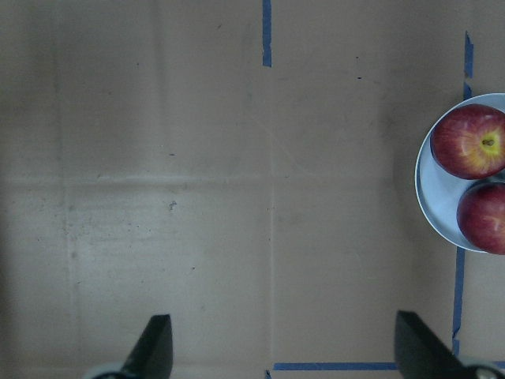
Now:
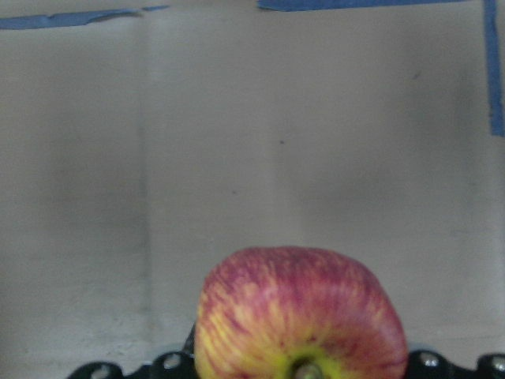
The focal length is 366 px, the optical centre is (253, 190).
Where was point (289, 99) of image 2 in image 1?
[141, 37]
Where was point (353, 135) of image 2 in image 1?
[179, 61]
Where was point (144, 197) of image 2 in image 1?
[55, 93]
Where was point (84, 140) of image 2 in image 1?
[21, 57]
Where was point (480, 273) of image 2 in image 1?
[249, 147]
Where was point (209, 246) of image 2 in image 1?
[93, 124]
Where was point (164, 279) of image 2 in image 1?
[68, 141]
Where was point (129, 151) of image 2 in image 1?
[47, 65]
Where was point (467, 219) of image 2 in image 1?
[244, 115]
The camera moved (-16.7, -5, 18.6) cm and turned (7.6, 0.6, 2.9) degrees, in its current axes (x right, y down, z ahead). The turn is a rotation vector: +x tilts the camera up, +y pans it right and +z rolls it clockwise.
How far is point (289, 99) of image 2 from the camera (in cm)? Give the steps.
Match in image 1: (141, 37)
Lens distortion: small
Corrected for the turn = (141, 37) rotated by (-7.6, -0.6, -2.9) degrees = (136, 97)
Shift in x = 136 - 289 = -153 px
Pixels from centre = 136 - 253 = -117 px
Depth = (focal length · move right - pixels from centre · move ahead) / shift = (366 · (-16.7) - (-117) · 18.6) / (-153) = (-6112.2 - (-2176.2)) / (-153) = -3936 / (-153) = 25.7 cm
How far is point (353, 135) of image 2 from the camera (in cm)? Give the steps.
Match in image 1: (179, 61)
Lens distortion: small
Corrected for the turn = (179, 61) rotated by (-7.6, -0.6, -2.9) degrees = (173, 117)
Shift in x = 173 - 353 = -180 px
Pixels from centre = 173 - 253 = -80 px
Depth = (focal length · move right - pixels from centre · move ahead) / shift = (366 · (-16.7) - (-80) · 18.6) / (-180) = (-6112.2 - (-1488)) / (-180) = -4624.2 / (-180) = 25.7 cm
